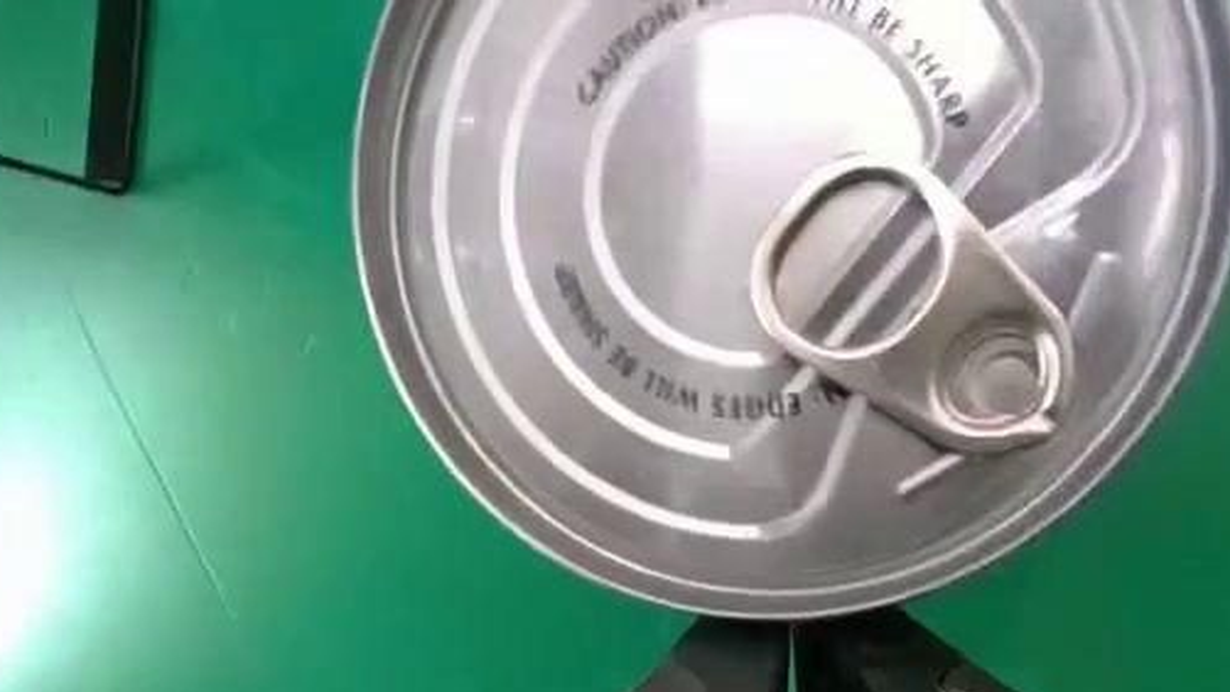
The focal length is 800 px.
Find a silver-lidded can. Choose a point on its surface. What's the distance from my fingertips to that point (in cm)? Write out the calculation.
Where the fingertips would meet: at (790, 587), depth ~ 11.0 cm
Silver-lidded can: at (597, 133), depth ~ 8.1 cm
Forward = object depth - fingertip depth = 8.1 - 11.0 = -2.9 cm
Right of the fingertips ~ -2.2 cm
Down from the fingertips ~ -5.1 cm
Distance = sqrt(forward**2 + right**2 + down**2) = sqrt((-2.9)**2 + (-2.2)**2 + (-5.1)**2) = 6.3 cm
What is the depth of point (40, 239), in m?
0.163
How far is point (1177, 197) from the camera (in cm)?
7.3
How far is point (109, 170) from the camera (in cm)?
15.8
